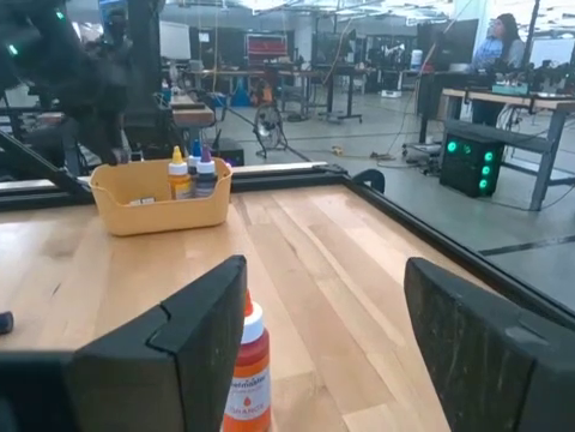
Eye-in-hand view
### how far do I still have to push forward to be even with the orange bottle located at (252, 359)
97 millimeters in the pointing direction.

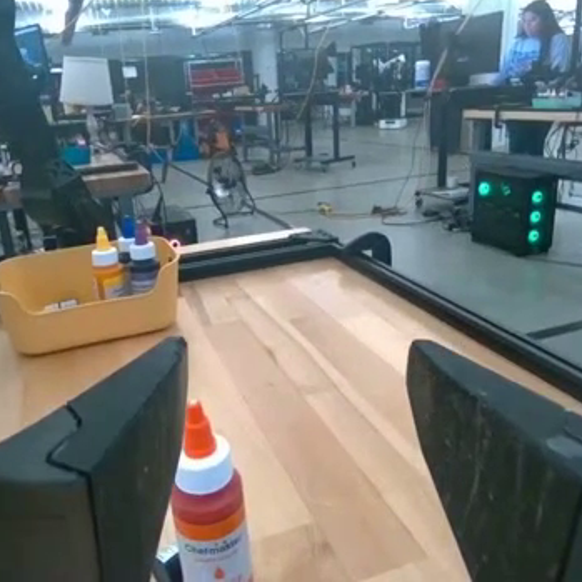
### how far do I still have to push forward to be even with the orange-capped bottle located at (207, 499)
94 millimeters in the pointing direction.

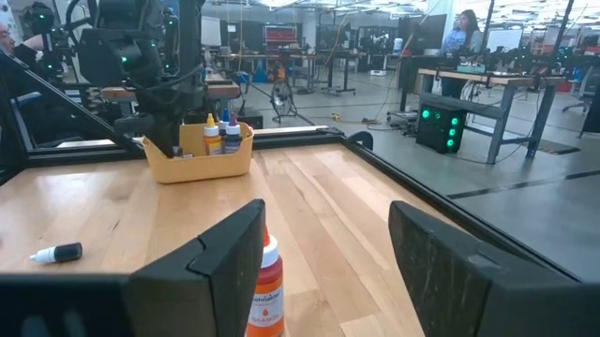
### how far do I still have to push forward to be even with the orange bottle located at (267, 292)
95 millimeters in the pointing direction.

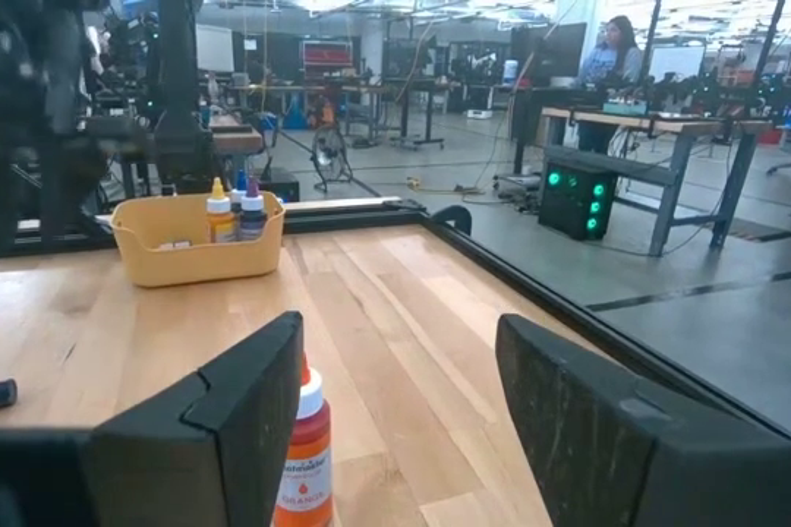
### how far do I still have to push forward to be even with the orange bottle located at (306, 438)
96 millimeters in the pointing direction.

